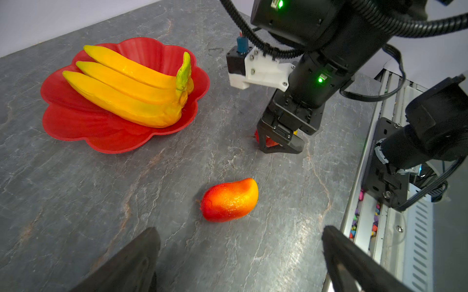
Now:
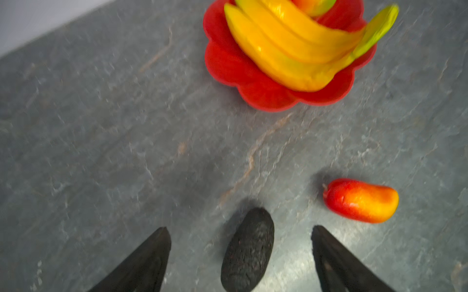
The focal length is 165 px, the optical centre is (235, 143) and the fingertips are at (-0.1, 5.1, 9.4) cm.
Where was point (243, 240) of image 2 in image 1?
out of view
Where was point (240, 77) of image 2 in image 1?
[101, 130]
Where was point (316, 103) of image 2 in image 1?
[171, 131]
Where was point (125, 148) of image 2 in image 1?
out of view
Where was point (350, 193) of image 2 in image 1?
[215, 196]
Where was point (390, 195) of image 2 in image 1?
[248, 183]
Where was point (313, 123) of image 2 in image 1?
[186, 150]
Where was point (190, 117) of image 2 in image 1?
[39, 190]
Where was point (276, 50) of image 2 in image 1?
[132, 99]
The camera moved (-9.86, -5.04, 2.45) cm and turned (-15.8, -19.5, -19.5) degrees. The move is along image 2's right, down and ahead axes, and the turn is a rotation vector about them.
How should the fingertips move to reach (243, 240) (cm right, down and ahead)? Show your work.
In image 1: out of view, so can't triangulate
Depth ≈ 19.2 cm
Right of the camera ≈ 0.9 cm
Down from the camera ≈ 10.6 cm
From the fingertips = (right, down, depth) − fingertips = (0.9, 10.6, 19.2) − (-0.1, 5.1, 9.4) = (1.0, 5.5, 9.8) cm
Between the fingers? no
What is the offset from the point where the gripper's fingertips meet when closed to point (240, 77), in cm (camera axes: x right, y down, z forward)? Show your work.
In image 1: (101, 130)
Lens distortion: small
With the camera's turn undone = (101, 130) rotated by (15.8, 19.5, 19.5) degrees = (186, 57)
Parallax in x = 186 − 240 = -54 px
Pixels from centre = 186 − 235 = -49 px
Depth = (focal length × move right − pixels from centre × move ahead) ÷ parallax = (165 × (-9.86) − (-49) × 2.45) ÷ (-54) = (-1626.9 − (-120.05)) ÷ (-54) = -1506.85 ÷ (-54) = 27.9 cm
Right of the camera ≈ 0.9 cm
Down from the camera ≈ -10.6 cm
From the fingertips = (right, down, depth) − fingertips = (0.9, -10.6, 27.9) − (-0.1, 5.1, 9.4) = (1.0, -15.7, 18.5) cm
Between the fingers? no
